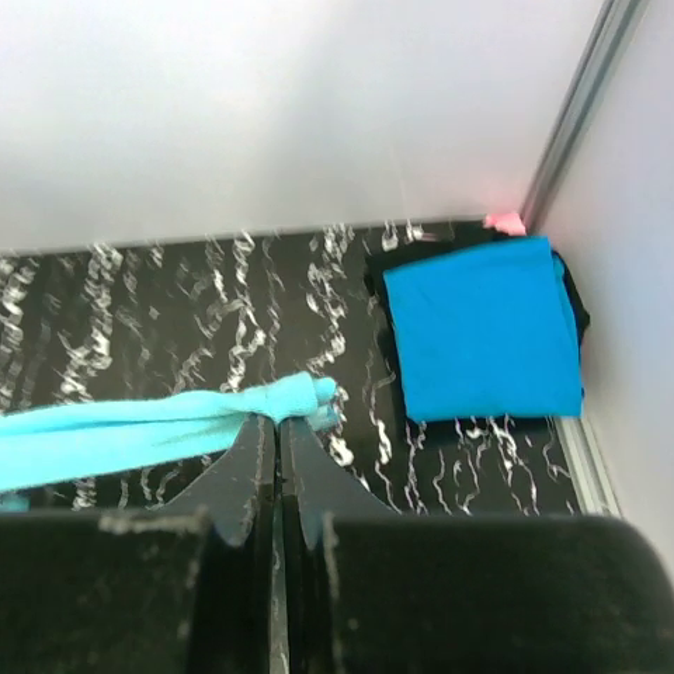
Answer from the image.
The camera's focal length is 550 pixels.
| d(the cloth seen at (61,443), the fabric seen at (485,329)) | 56.9cm |
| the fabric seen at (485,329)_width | 20.8cm |
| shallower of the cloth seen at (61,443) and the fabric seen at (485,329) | the cloth |
